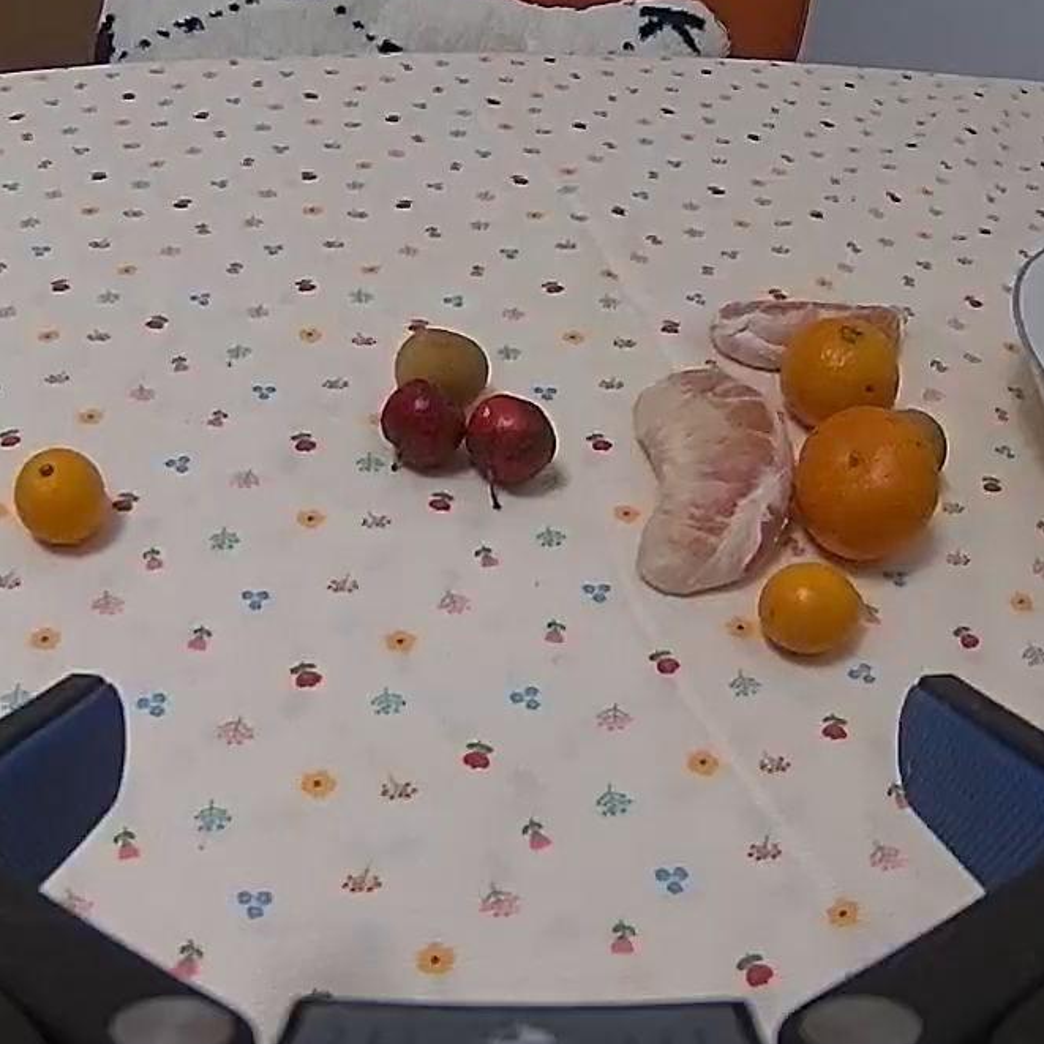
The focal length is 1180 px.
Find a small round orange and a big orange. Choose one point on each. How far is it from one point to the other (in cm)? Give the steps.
Small round orange: pixel (62, 498), depth ≈ 28.9 cm
Big orange: pixel (867, 485), depth ≈ 31.2 cm
Gap in the image plane ≈ 21.4 cm
Depth gap = 31.2 − 28.9 = 2.3 cm
Total distance = √(gap in the image plane² + depth gap²) = √(21.4² + 2.3²) = 21.5 cm
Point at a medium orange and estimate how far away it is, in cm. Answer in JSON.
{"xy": [841, 368], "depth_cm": 36.0}
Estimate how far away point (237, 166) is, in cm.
48.2
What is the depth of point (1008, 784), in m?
0.11
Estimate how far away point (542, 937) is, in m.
0.23
